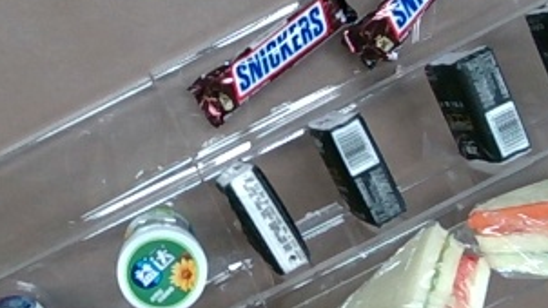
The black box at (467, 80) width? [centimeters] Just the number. 4.6
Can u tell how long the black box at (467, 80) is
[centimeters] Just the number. 7.7
